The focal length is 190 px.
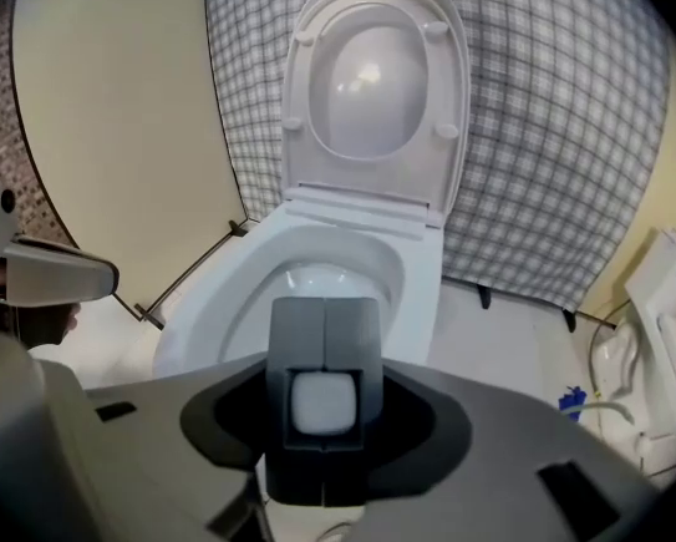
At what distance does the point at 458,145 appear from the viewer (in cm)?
25.1

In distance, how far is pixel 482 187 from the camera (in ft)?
1.593

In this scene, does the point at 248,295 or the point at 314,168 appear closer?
the point at 248,295

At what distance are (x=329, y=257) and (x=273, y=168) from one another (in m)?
0.610

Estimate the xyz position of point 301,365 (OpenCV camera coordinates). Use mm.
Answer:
(-14, 39, 72)

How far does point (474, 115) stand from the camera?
36.0cm

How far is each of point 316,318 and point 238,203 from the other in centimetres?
120.5

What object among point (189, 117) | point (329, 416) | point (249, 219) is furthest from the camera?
point (249, 219)

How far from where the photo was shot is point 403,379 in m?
0.069

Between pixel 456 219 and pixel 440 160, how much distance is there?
1.268ft

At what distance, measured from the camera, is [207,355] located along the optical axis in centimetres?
21.5

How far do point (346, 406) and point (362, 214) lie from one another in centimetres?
34.5

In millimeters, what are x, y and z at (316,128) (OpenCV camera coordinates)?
(-40, -293, 327)

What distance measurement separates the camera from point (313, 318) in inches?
3.19

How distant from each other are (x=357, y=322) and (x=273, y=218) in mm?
368

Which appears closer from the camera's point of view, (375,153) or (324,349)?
(324,349)

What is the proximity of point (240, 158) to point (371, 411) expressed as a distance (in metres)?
1.137

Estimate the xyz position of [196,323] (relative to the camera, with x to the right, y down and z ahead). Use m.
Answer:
(-0.188, 0.073, 0.209)

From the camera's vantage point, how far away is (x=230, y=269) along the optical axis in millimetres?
278

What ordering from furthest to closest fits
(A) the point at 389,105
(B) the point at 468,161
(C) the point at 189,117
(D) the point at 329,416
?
(C) the point at 189,117 → (B) the point at 468,161 → (A) the point at 389,105 → (D) the point at 329,416

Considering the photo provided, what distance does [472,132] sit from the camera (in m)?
0.395

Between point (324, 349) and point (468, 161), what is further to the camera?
point (468, 161)

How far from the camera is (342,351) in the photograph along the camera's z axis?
0.249 ft
